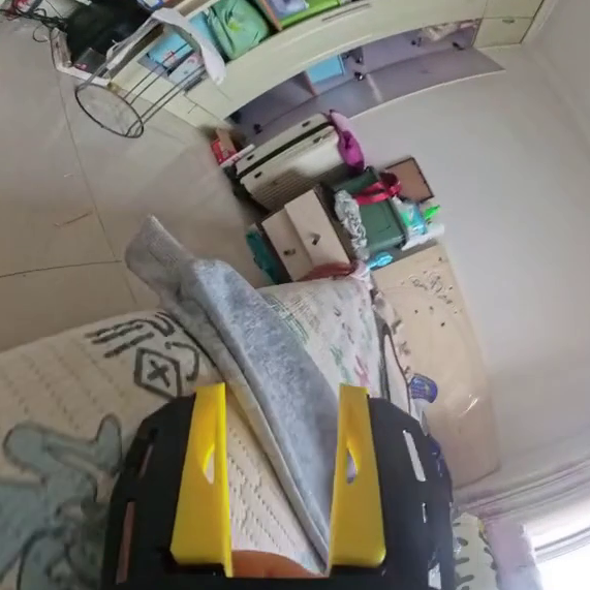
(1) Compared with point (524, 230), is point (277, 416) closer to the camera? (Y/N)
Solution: Y
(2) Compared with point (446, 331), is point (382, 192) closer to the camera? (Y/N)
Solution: Y
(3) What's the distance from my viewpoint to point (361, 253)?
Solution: 1.48 m
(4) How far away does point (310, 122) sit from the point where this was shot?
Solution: 1.57 m
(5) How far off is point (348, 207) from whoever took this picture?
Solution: 1.51 m
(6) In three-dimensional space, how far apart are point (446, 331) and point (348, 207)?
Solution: 1.03 m
